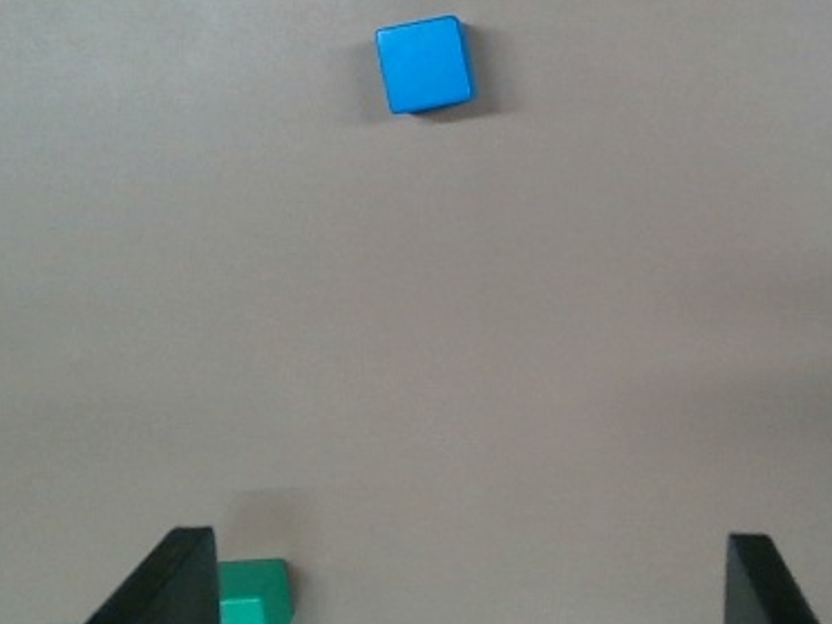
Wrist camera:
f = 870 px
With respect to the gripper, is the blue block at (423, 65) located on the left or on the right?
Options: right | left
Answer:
left
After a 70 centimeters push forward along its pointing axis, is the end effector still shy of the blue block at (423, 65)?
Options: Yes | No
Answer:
No
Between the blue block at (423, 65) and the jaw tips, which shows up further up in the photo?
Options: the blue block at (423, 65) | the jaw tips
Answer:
the blue block at (423, 65)
